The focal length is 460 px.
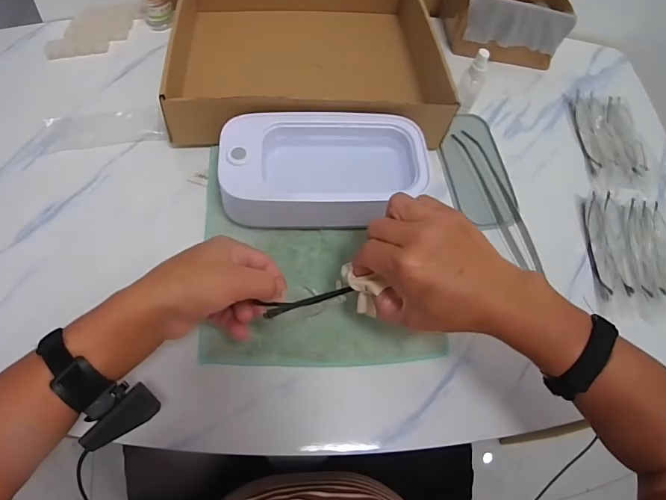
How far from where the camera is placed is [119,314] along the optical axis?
303mm

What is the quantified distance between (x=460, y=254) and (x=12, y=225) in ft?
1.548

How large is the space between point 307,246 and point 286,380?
5.50 inches

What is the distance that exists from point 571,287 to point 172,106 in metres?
0.500

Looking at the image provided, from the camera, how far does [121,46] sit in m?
0.569

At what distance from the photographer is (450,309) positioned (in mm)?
330

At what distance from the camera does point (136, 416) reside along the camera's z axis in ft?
1.055

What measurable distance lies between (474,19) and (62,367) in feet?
2.009

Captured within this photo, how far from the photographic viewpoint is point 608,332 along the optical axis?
0.303 meters

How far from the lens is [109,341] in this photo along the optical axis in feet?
0.974

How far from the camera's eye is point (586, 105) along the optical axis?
59.0 centimetres

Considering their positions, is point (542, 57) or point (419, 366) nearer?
point (419, 366)

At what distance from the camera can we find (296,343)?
43.6 centimetres

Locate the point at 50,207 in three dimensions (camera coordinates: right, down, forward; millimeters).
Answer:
(-321, -43, 454)

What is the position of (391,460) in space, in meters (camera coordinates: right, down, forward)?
(0.079, 0.261, 0.528)

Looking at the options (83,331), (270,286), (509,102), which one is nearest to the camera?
(83,331)

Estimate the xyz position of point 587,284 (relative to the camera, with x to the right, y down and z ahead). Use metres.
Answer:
(0.317, 0.049, 0.507)

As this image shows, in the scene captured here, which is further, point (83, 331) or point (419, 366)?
point (419, 366)

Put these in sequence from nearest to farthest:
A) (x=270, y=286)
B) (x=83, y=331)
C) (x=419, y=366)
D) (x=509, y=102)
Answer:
1. (x=83, y=331)
2. (x=270, y=286)
3. (x=419, y=366)
4. (x=509, y=102)

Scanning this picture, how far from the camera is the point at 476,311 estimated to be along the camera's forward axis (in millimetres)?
327

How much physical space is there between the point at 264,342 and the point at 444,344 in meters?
0.180

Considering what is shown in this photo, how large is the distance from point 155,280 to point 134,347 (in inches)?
2.10

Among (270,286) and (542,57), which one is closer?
(270,286)
